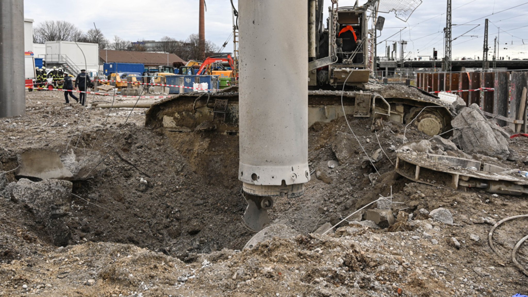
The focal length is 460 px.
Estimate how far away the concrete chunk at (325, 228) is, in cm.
589.5
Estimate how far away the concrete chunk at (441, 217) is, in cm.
476.2
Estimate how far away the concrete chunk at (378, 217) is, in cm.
510.9
